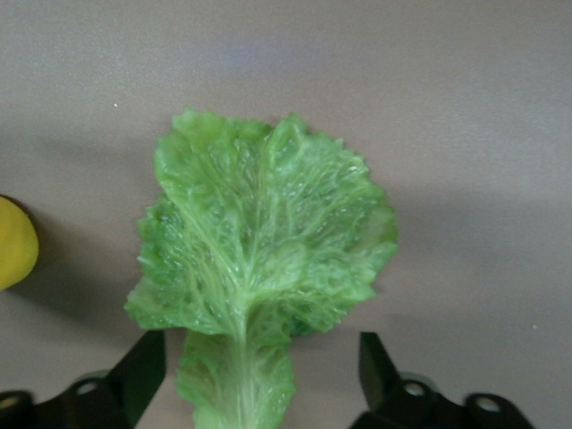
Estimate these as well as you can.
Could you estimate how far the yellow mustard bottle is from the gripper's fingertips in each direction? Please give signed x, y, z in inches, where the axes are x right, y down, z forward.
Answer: (-4.4, -1.9, -0.4)
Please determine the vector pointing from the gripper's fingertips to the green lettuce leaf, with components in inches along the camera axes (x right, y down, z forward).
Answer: (-0.1, -1.8, -0.5)
